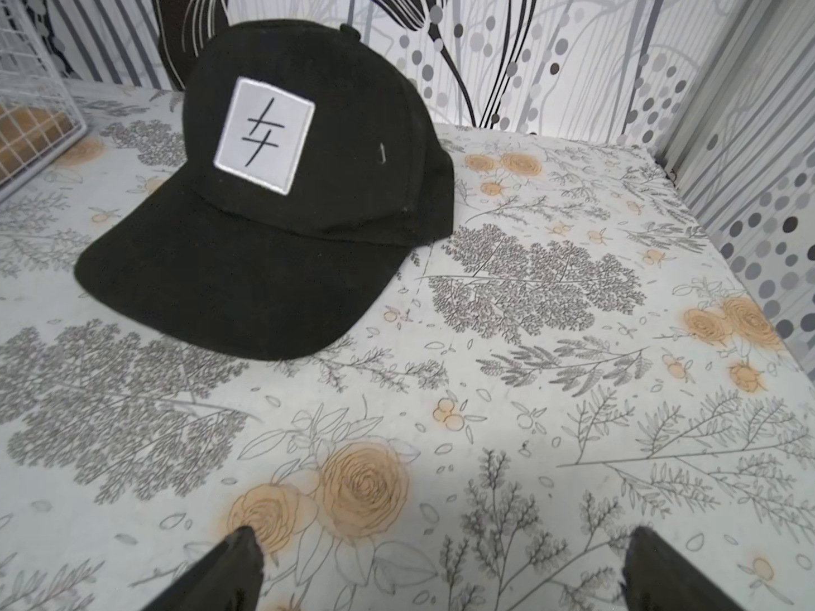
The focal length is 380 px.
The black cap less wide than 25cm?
Yes
